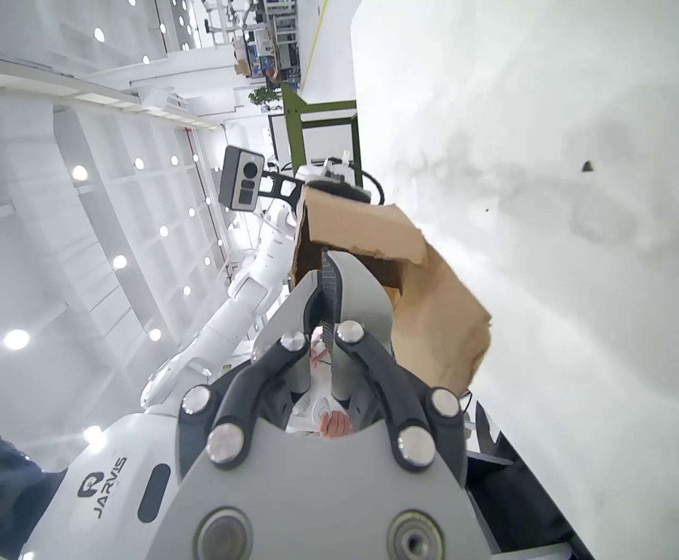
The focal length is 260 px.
<question>Is it the case that the spot at pixel (399, 508) lies farther from the camera than the spot at pixel (574, 141)?</question>
<answer>no</answer>
<question>What's the range from the camera to the spot at pixel (207, 49) (inches)? A rough figure will do.</question>
<answer>about 161 in</answer>
<question>What is the distance between the camera and the spot at pixel (563, 472) (inches)? A rough figure will do.</question>
<answer>about 8 in</answer>
<question>Please tell me the depth of the spot at pixel (203, 99) as seen from the camera. (in inches) A rough figure will do.</question>
<answer>about 220 in</answer>
<question>What's the distance to the spot at pixel (548, 513) from the camera position (inches)? A rough figure will do.</question>
<answer>about 17 in</answer>
<question>How far off is the spot at pixel (399, 508) from the spot at pixel (548, 513) (inches)? A rough figure will do.</question>
<answer>about 29 in</answer>
<question>If I'm looking through this camera, how far away is the spot at pixel (71, 363) (inches)? A rough figure will do.</question>
<answer>about 129 in</answer>
<question>What's the 3D distance the spot at pixel (207, 49) to the spot at pixel (574, 141) (inches)? A rough figure will do.</question>
<answer>about 229 in</answer>
